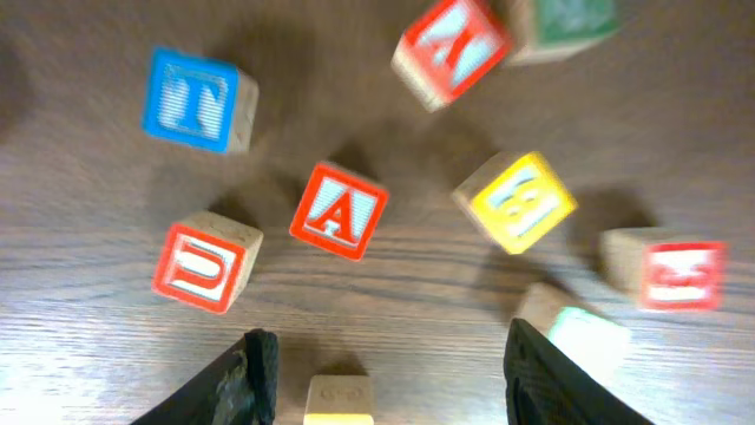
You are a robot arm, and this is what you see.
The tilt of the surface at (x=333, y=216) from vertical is 90 degrees.
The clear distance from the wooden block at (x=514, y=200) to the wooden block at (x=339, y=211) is 0.03 m.
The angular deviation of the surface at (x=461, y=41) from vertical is 88 degrees.
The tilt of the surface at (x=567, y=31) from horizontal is 11 degrees.
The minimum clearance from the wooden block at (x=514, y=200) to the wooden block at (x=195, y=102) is 0.09 m.
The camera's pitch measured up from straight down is 10 degrees.
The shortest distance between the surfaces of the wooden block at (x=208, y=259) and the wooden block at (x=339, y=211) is 0.02 m.
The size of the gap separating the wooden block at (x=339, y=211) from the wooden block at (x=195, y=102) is 0.03 m.
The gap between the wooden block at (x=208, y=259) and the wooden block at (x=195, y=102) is 0.03 m.
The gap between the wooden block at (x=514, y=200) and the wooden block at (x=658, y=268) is 0.04 m.
